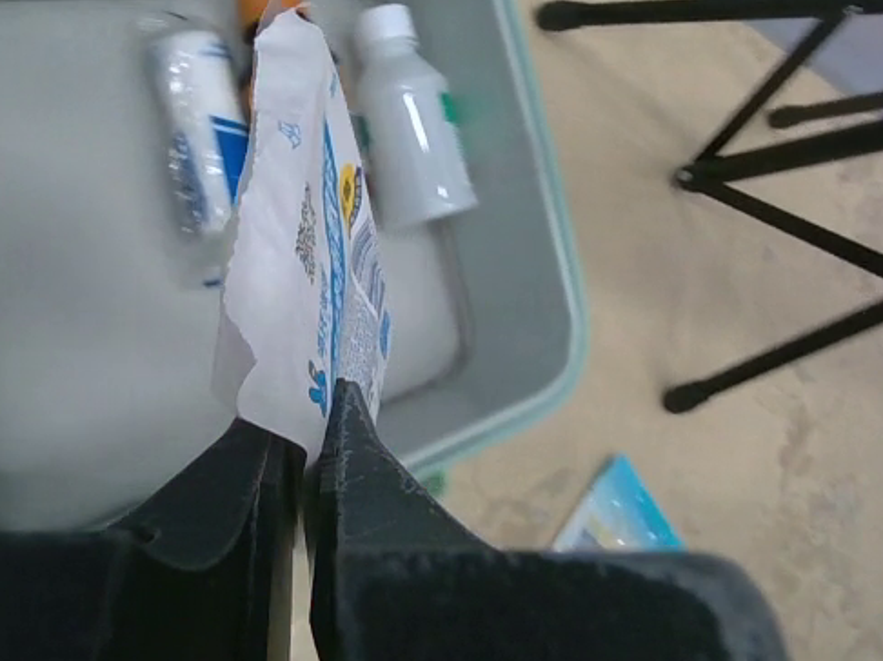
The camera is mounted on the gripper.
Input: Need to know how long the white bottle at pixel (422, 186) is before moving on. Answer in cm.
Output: The overall length of the white bottle at pixel (422, 186) works out to 9.9cm.
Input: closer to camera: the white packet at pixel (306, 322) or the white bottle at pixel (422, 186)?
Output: Of the white packet at pixel (306, 322) and the white bottle at pixel (422, 186), the camera is closer to the white packet.
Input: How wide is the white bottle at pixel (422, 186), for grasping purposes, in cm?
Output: Width-wise, the white bottle at pixel (422, 186) comes in at 3.8cm.
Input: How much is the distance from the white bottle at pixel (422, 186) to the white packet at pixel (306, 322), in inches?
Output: From the white bottle at pixel (422, 186) to the white packet at pixel (306, 322) it is 8.3in.
